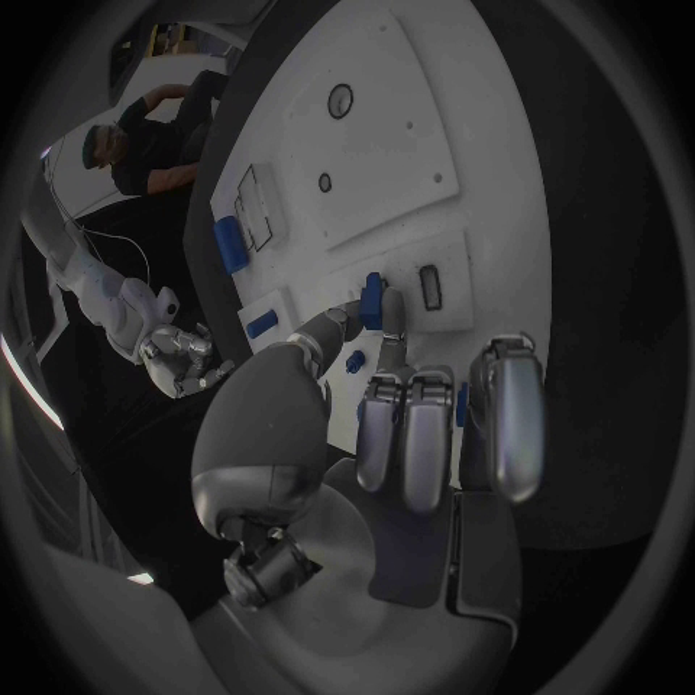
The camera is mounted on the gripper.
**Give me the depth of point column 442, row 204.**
9.9cm

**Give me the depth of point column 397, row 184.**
10.2cm

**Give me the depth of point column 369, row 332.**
16.2cm

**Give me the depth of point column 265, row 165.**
15.5cm

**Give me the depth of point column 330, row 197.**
13.1cm

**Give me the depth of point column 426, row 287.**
11.9cm

